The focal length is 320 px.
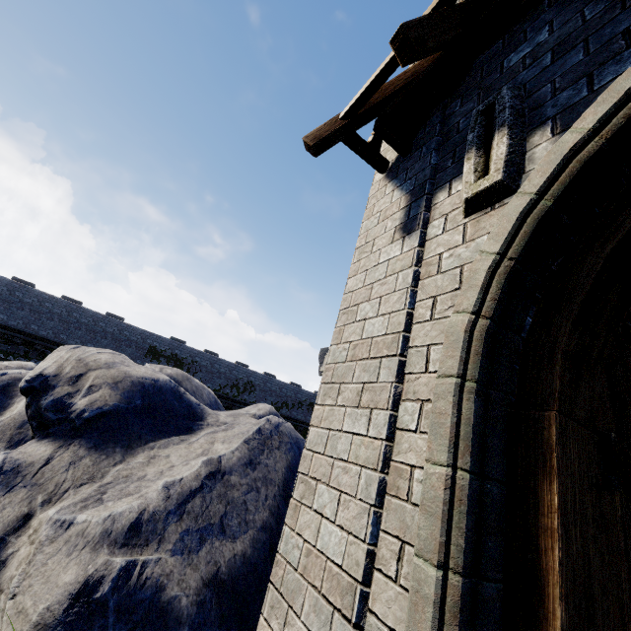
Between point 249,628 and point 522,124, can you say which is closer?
point 522,124

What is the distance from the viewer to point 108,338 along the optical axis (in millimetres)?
20656

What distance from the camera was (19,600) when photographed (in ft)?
6.28

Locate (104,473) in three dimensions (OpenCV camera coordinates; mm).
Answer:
(-1872, 1401, 2793)

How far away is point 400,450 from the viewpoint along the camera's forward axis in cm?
190

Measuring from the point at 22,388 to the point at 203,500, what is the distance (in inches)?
83.3

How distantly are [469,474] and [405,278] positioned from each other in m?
1.50

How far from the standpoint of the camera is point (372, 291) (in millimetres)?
2803

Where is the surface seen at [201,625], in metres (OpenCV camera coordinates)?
(-0.77, 2.09, 2.13)

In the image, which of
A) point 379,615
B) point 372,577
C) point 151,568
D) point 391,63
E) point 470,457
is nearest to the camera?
point 470,457

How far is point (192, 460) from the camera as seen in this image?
10.6ft

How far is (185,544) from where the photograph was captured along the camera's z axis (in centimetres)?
242

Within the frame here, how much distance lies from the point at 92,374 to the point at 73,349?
0.49 meters

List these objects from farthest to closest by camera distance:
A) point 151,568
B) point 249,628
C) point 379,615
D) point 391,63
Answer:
point 391,63 → point 249,628 → point 151,568 → point 379,615

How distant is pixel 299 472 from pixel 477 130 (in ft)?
9.98

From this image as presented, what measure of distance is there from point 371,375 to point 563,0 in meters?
3.18

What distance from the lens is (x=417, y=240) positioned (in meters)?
2.56

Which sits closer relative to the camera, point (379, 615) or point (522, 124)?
point (379, 615)

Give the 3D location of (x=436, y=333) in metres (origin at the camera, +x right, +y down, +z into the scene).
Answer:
(0.79, 0.12, 2.05)

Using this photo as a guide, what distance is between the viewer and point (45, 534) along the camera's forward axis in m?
2.16

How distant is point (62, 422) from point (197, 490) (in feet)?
4.81

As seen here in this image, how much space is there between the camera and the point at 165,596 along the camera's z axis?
6.84 feet

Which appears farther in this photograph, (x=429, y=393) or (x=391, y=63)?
(x=391, y=63)
